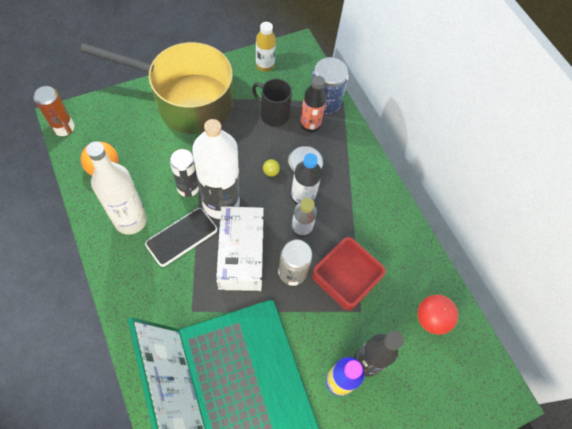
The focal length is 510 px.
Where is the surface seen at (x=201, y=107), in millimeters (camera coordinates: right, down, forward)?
(-198, -252, 1203)

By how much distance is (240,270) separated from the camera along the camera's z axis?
42.40 inches

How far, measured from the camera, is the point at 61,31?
230.1 centimetres

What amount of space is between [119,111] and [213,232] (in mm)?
427

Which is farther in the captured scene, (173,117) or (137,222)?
(173,117)

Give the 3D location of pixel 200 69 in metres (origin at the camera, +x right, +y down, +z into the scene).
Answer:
(-0.228, -0.386, 1.359)

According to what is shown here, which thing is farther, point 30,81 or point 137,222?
point 30,81

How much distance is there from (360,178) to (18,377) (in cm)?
128.9

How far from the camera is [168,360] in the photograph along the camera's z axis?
0.962 meters

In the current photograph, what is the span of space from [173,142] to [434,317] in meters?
0.746

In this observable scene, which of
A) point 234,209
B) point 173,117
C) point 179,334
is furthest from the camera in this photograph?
point 173,117

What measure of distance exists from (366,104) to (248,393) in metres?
0.939

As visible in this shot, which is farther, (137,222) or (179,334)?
(137,222)

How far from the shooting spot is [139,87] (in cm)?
135.0

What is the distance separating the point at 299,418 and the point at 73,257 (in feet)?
3.885

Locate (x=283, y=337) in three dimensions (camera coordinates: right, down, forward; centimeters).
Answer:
(-0.5, 26.0, 108.0)

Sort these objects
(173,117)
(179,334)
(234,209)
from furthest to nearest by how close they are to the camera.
1. (173,117)
2. (234,209)
3. (179,334)

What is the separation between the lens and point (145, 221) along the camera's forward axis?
1.179 meters

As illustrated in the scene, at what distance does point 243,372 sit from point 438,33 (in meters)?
0.842

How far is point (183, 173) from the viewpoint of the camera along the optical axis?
1.116 meters

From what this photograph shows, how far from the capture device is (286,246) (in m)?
1.053

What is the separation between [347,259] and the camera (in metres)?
1.175

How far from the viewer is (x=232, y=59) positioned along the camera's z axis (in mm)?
1411
